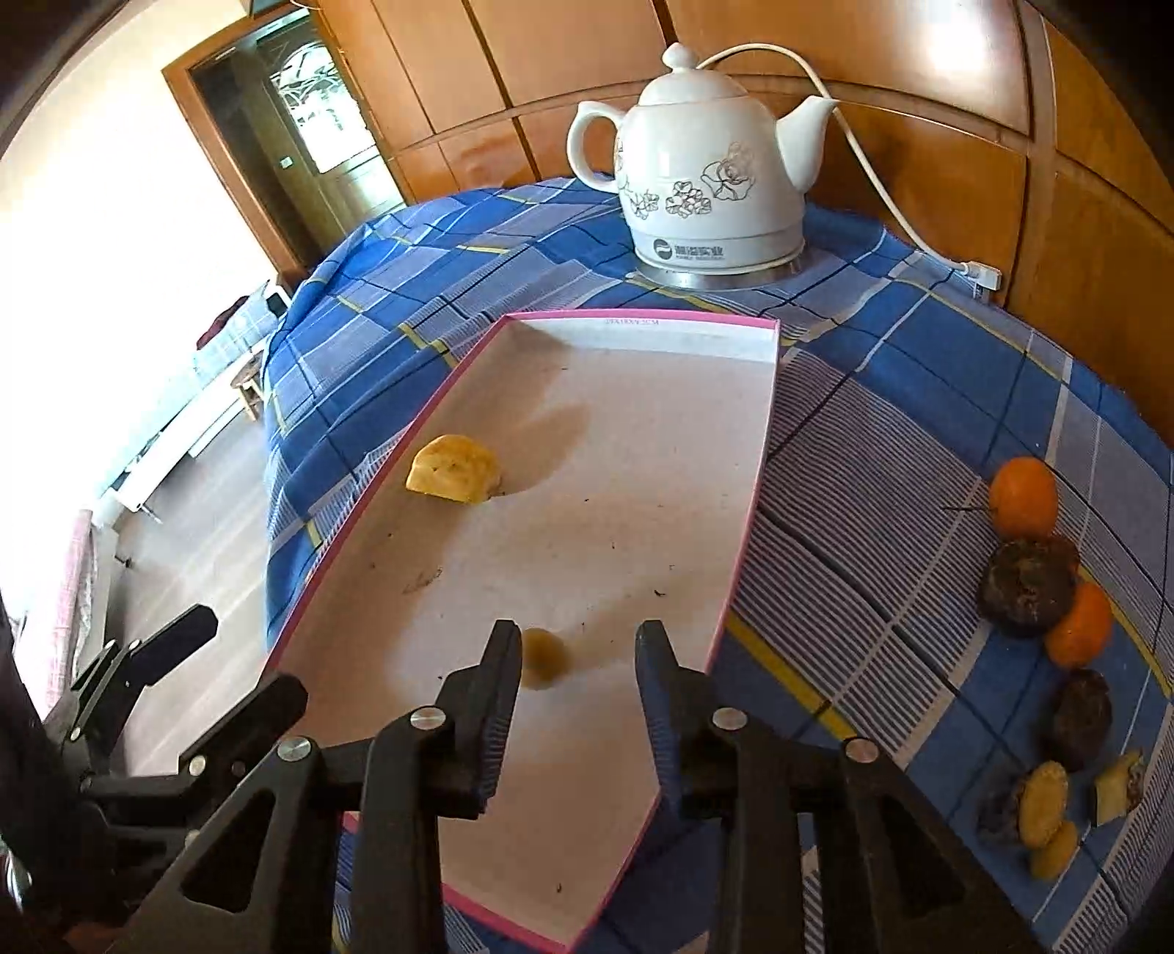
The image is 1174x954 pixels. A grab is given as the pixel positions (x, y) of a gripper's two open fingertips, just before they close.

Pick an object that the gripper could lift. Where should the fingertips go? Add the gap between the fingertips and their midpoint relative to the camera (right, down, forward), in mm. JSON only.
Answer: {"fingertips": [[413, 531], [500, 439]], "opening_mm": 69, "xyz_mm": [-64, -15, 235]}

